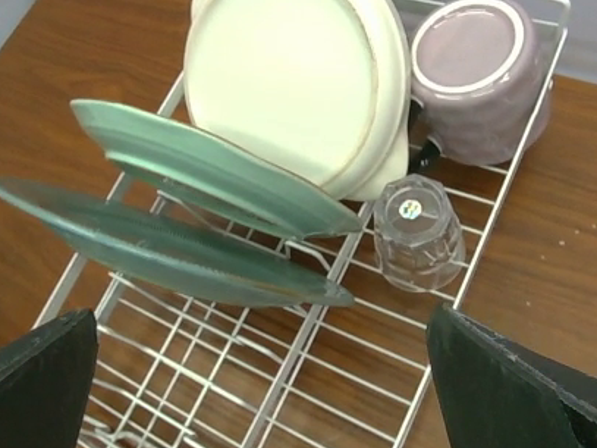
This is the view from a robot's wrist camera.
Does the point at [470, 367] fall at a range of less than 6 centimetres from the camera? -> no
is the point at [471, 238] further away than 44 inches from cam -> no
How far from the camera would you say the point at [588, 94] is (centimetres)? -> 49.4 centimetres
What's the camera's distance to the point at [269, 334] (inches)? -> 18.5 inches
